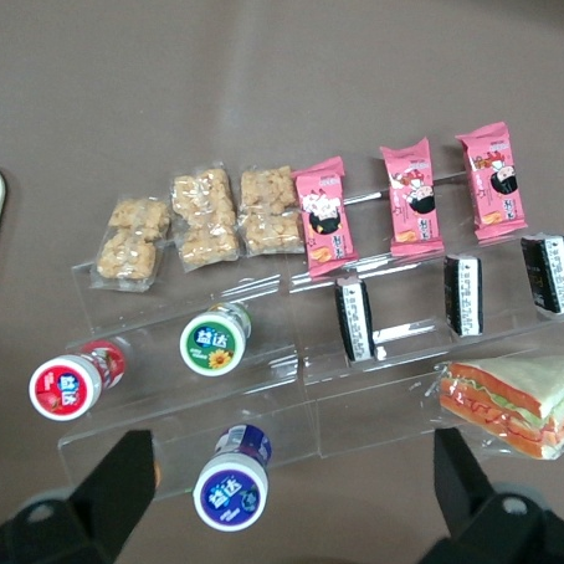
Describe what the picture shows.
Packaged snacks, small round-lidded containers and a sandwich are laid out on and around clear plastic trays on a grey-brown surface, with black gripper fingers at the bottom edge.
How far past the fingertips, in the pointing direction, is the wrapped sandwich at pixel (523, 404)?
21.4 centimetres.
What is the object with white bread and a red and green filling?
A wrapped sandwich
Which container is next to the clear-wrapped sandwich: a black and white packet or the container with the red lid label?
A black and white packet is next to the sandwich.
